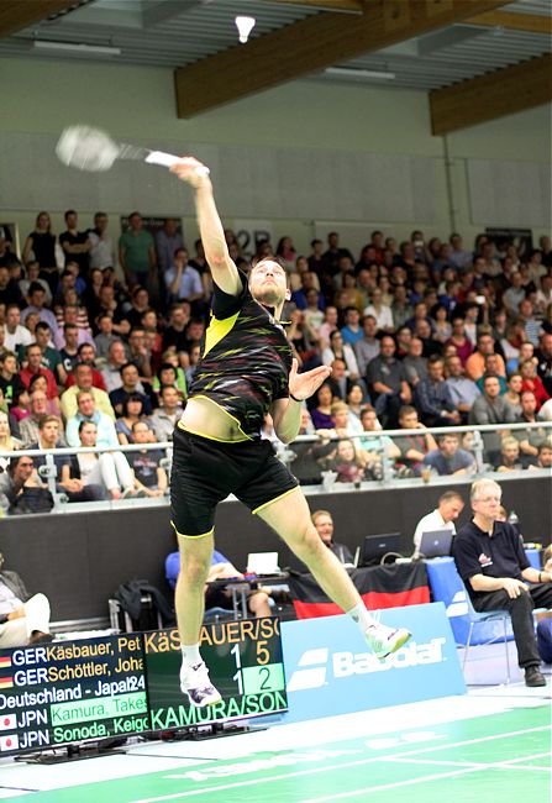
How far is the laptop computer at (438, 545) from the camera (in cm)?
1439.8
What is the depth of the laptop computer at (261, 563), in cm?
1427.3
